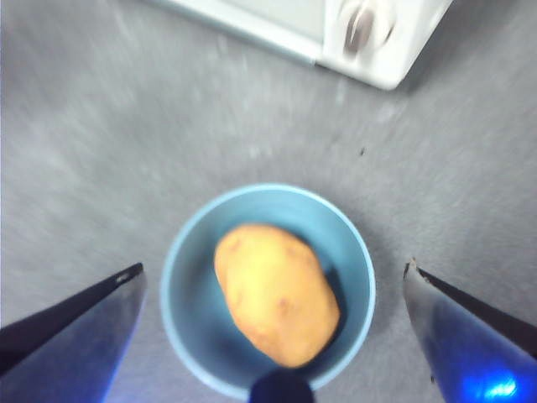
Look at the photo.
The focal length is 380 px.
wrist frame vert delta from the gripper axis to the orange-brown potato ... down: 55 millimetres
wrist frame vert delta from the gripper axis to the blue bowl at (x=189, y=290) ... down: 66 millimetres
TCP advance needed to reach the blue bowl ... 85 millimetres
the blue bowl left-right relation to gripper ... left
